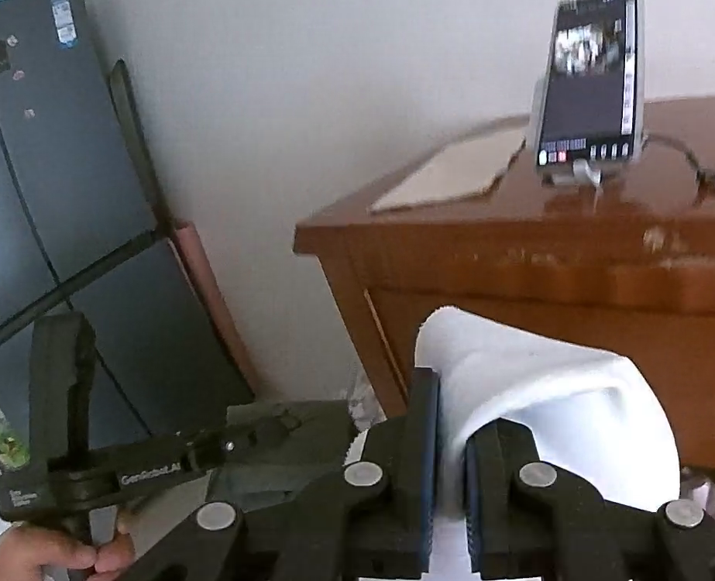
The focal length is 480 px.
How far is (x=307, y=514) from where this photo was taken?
7.4 cm

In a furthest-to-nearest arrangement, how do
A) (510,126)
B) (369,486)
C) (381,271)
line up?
(510,126) → (381,271) → (369,486)

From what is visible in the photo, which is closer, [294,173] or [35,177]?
[294,173]

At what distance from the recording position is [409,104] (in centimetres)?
74.9

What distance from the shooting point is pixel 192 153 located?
1.38 m

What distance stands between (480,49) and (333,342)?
914 mm

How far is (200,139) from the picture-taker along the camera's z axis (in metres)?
1.30

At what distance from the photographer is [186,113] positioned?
4.246 ft

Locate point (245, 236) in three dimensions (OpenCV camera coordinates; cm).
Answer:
(-33.9, -15.5, 140.2)

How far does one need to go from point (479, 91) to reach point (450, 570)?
671mm

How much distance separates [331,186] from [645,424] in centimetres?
94.1

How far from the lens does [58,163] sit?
1295mm

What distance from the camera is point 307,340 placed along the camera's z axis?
146.0cm

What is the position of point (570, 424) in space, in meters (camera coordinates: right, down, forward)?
(0.050, 0.034, 0.105)

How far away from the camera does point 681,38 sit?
406 mm

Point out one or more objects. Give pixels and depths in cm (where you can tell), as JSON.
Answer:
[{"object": "phone", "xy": [592, 81], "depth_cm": 27.2}, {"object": "white underwear", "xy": [550, 407]}, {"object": "dark fridge", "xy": [23, 190]}, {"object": "flat pale sheet", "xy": [449, 174]}]

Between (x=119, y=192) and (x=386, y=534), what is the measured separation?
1666mm

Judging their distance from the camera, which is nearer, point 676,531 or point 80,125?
point 676,531
